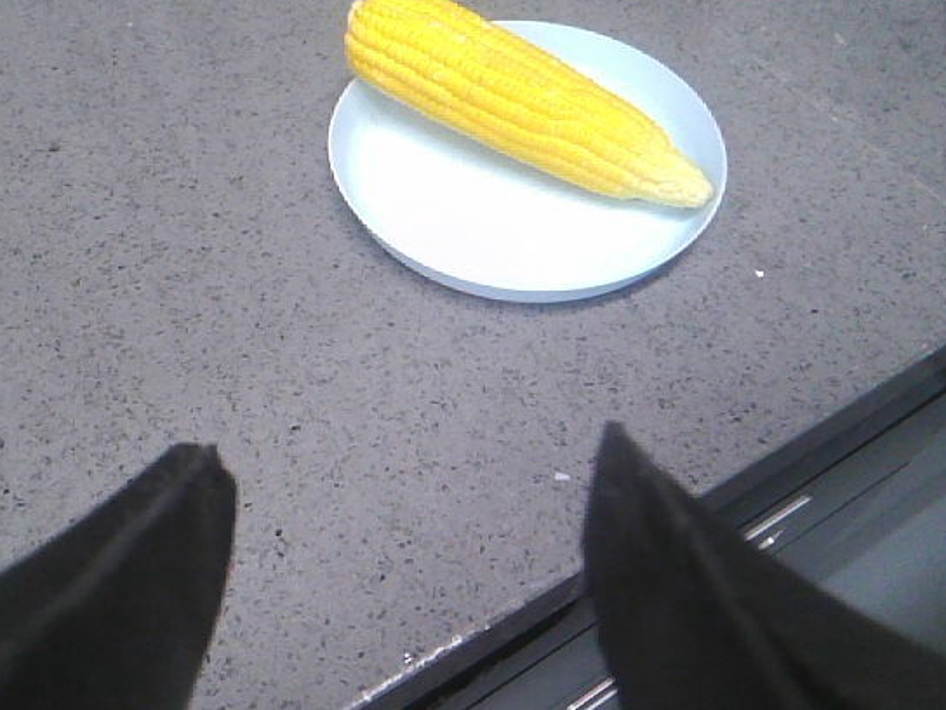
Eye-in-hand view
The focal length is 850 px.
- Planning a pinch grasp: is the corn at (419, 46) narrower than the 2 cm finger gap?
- no
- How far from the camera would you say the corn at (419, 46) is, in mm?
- 380 mm
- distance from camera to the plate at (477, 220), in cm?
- 38.1 cm
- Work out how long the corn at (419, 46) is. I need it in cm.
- 18.3 cm
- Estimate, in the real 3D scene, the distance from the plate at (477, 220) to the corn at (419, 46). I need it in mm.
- 81 mm
